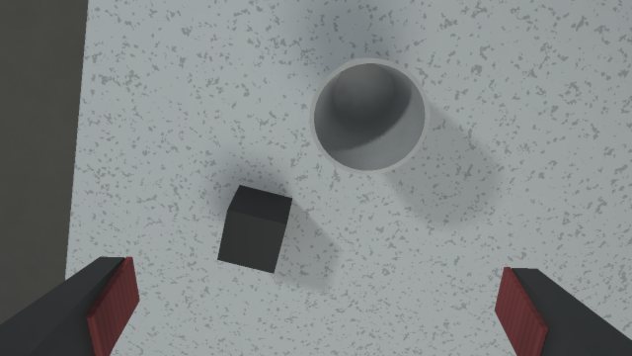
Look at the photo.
gripper line to the spot at pixel column 431, row 310, vertical (wrist cam)	Down by 21.2 centimetres.
the cube located at column 255, row 228 lateral side relative to the gripper	Left.
the cube located at column 255, row 228 forward separation from the fingertips along the approach axis	20.2 centimetres.
TCP advance needed to reach the spot at pixel column 310, row 225	24.8 centimetres.
forward reach from the fingertips to the spot at pixel column 339, row 87	24.5 centimetres.
the spot at pixel column 339, row 87 horizontal side vs hand	Right.
sideways offset of the spot at pixel column 431, row 310 from fingertips	Right by 10.5 centimetres.
